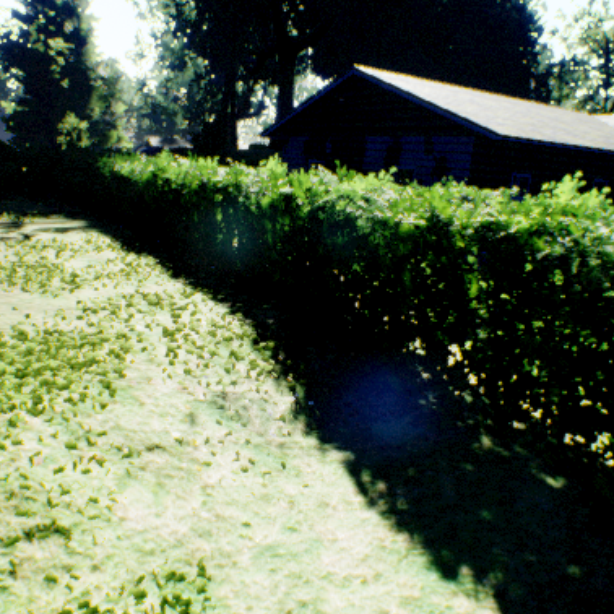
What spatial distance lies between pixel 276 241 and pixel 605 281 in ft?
20.3

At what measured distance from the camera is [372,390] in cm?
822

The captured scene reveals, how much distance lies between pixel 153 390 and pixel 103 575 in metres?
2.36

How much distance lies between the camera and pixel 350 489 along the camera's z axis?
18.7 ft

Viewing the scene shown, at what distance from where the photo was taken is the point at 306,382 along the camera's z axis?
7.34 metres

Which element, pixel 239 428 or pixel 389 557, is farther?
pixel 239 428

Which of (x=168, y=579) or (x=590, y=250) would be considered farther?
(x=590, y=250)

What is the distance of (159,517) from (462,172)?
13605 mm

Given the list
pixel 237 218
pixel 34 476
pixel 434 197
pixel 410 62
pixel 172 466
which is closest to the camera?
pixel 34 476

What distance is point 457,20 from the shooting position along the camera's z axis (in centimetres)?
5106

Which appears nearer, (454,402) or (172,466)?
(172,466)

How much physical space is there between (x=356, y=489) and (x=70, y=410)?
317cm

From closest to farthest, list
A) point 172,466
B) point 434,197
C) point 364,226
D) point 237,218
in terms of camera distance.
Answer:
point 172,466, point 434,197, point 364,226, point 237,218

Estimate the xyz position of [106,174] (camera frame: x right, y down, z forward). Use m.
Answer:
(-7.42, -4.89, 19.10)

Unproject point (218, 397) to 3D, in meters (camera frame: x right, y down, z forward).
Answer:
(-1.11, 1.13, 6.49)

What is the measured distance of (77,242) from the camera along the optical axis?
1425 cm

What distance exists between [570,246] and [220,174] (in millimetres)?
9624

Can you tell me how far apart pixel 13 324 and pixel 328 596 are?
5.95m

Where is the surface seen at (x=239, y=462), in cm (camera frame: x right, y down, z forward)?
(-74, 170, 567)

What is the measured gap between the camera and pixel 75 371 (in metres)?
6.13

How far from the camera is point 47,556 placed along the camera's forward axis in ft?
13.7

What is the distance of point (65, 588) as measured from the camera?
13.3 feet

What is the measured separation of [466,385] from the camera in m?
7.02
